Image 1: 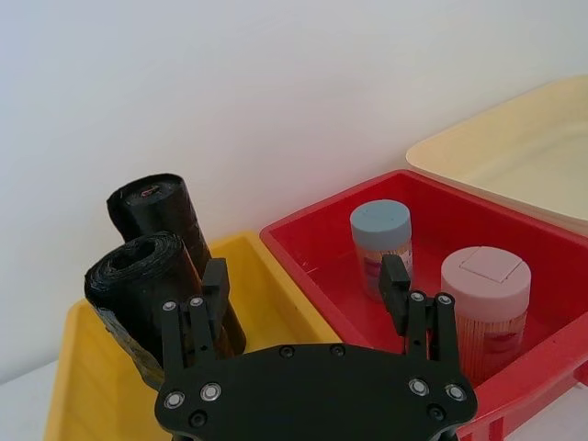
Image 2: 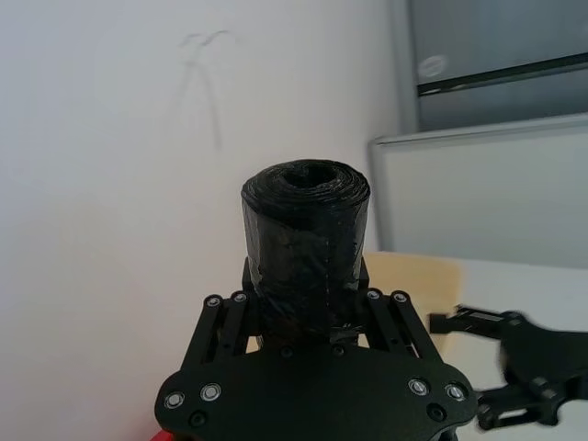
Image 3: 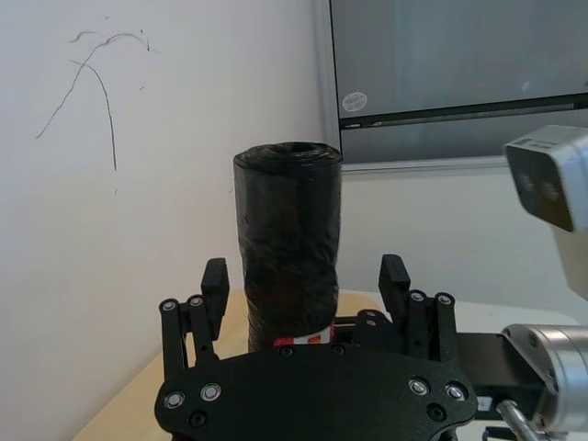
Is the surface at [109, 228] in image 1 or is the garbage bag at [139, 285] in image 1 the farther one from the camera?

The surface at [109, 228] in image 1

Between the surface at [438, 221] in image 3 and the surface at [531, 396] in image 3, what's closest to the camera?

The surface at [531, 396] in image 3

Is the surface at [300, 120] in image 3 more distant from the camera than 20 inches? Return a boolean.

True

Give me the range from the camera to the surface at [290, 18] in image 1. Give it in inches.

13.1 inches

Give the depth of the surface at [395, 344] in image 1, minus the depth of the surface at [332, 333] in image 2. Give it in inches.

5.5 inches

